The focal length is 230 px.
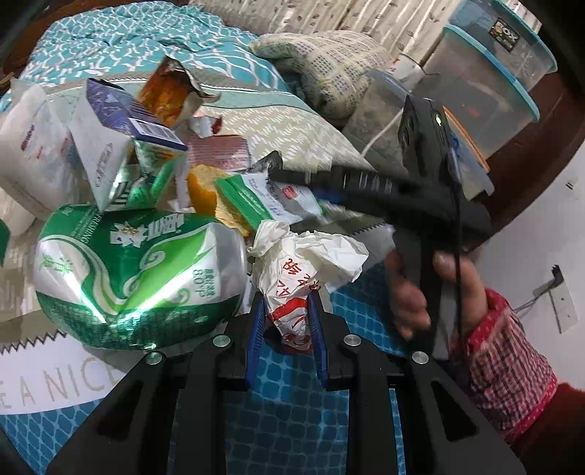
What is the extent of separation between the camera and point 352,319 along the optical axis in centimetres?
17.5

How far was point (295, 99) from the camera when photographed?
0.43 metres

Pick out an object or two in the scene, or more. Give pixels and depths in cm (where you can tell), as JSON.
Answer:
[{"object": "white plastic bag", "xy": [29, 146]}, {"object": "orange peel", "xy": [205, 197]}, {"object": "crushed green can", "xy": [135, 274]}, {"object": "chevron blanket", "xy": [293, 124], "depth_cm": 34.3}, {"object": "teal patterned quilt", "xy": [121, 40]}, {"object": "orange foil bag", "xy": [168, 91], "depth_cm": 11.8}]

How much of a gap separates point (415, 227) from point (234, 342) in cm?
12.2

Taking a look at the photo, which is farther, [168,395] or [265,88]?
[265,88]

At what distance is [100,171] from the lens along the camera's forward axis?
3.11 inches

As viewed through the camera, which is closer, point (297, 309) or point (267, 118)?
point (297, 309)

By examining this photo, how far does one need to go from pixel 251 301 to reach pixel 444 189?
13.6 centimetres

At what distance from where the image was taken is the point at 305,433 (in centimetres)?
10.5

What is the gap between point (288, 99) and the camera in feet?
1.36

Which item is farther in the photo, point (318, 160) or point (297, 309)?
point (318, 160)

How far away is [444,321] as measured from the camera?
13.4 cm

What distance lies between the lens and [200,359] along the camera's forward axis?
2.51 inches

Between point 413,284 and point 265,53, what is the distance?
788 mm

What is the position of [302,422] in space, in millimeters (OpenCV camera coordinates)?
(10, 112, 110)

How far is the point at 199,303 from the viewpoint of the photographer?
84 mm

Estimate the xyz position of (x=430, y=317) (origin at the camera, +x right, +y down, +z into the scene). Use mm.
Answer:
(112, 55, 141)

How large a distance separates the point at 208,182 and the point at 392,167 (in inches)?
21.74
